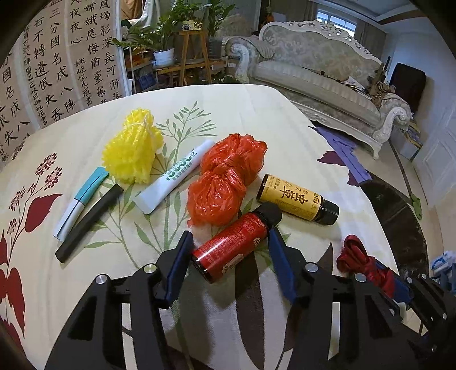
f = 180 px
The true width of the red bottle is 0.9 inches.
